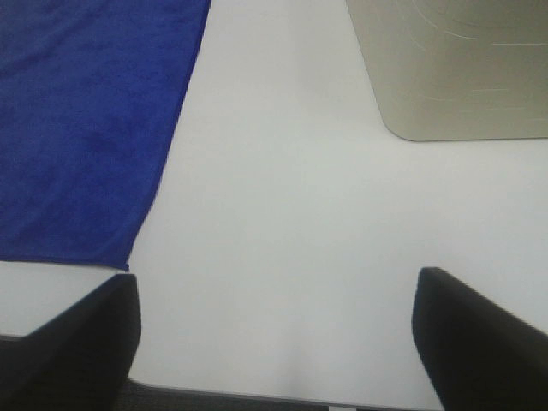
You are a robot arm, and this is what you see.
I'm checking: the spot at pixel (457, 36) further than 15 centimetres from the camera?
yes
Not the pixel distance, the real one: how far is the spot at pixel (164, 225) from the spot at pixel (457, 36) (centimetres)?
25.4 centimetres
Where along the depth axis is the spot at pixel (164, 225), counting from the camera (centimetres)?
35.1 centimetres
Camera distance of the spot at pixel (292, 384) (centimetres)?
29.3 centimetres
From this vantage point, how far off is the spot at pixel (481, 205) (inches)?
14.7 inches
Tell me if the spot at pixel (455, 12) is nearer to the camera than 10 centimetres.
no
